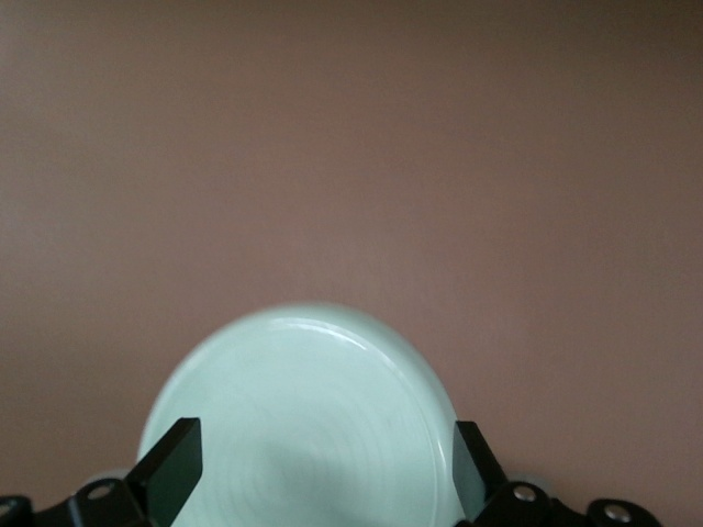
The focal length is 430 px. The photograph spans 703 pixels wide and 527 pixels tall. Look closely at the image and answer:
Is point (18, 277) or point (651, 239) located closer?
point (651, 239)

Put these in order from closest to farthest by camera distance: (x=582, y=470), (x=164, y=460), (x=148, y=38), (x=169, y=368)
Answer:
(x=164, y=460), (x=582, y=470), (x=169, y=368), (x=148, y=38)

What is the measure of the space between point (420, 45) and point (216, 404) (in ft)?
0.872

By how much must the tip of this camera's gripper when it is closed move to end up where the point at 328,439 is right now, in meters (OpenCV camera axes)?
(-0.003, 0.023, 0.047)

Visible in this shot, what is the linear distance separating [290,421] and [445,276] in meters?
0.117

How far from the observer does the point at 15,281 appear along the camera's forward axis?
0.973 feet

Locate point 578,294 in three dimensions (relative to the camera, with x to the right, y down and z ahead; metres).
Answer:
(0.123, 0.015, 0.233)

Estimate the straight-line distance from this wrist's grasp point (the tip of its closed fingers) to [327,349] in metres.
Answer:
0.063

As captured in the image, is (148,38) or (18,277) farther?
(148,38)

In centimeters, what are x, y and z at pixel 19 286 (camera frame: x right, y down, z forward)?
(-23.5, 1.2, 29.5)

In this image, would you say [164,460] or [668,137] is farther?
[668,137]

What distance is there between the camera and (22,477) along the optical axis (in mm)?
256

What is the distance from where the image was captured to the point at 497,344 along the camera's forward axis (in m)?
0.233

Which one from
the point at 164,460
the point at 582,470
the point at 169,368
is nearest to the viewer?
the point at 164,460

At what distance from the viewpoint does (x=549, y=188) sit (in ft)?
0.825

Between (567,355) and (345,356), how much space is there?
0.387 ft

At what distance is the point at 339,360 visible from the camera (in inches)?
8.70

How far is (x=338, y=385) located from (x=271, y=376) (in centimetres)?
3.7

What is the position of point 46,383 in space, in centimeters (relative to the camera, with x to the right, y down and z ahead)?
(-19.8, 7.4, 27.1)

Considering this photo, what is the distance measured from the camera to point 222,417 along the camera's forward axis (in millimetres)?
223

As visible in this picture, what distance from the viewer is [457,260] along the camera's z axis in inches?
9.80

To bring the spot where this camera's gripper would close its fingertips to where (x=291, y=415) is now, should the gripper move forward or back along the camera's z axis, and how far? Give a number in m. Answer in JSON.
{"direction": "forward", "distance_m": 0.052}

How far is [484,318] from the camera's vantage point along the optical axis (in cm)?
23.7

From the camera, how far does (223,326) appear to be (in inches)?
10.30

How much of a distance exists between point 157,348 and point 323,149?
0.166 meters

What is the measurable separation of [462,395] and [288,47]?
10.60 inches

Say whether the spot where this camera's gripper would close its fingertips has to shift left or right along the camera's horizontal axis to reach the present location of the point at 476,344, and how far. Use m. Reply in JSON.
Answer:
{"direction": "right", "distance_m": 0.077}
